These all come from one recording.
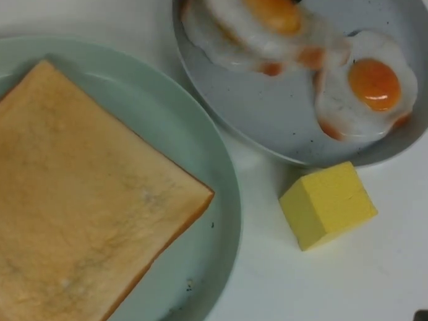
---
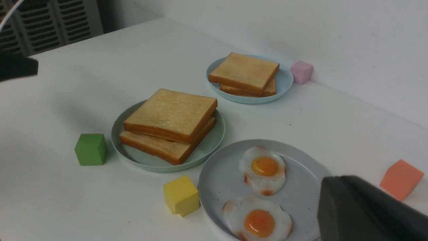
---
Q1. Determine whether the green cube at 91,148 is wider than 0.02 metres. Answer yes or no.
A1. yes

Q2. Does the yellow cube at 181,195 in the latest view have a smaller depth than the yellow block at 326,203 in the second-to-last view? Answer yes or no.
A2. no

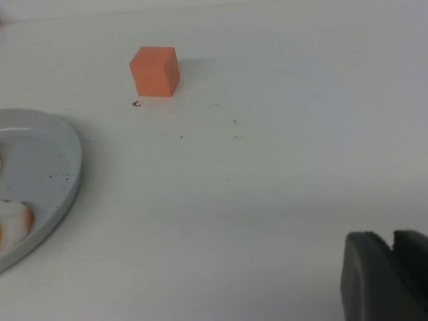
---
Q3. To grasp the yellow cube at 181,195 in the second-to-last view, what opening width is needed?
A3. 0.046 metres

